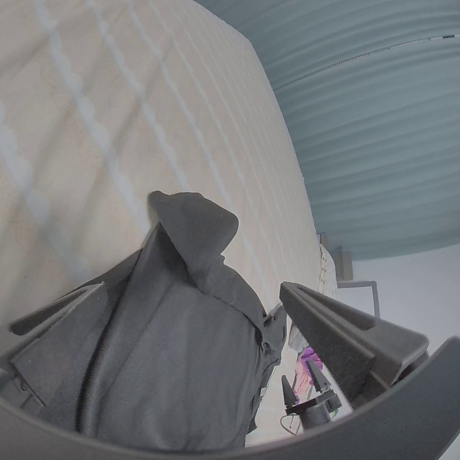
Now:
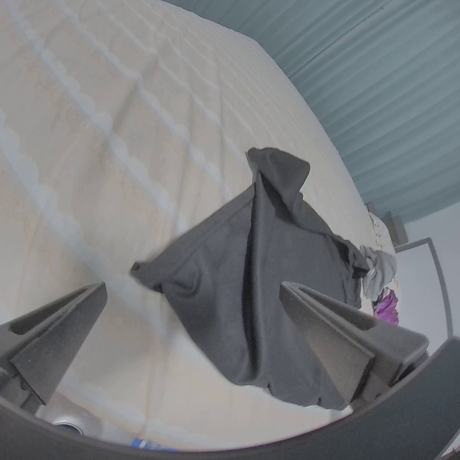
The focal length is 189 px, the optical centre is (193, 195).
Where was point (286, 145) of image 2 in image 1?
[232, 176]
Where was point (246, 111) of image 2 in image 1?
[181, 127]
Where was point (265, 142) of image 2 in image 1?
[194, 176]
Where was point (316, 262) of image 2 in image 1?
[223, 338]
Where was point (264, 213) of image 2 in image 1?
[135, 305]
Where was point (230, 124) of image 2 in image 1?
[136, 147]
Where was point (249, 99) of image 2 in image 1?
[197, 108]
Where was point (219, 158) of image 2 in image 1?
[82, 212]
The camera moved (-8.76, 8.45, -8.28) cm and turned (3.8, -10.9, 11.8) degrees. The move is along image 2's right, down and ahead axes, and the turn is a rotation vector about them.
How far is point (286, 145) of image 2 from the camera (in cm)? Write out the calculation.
Same point in image 1: (232, 176)
Lens distortion: too large to triangulate
Estimated depth ≈ 40.3 cm
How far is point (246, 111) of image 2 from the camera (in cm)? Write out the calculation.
Same point in image 1: (181, 127)
Lens distortion: too large to triangulate
Estimated depth ≈ 33.9 cm
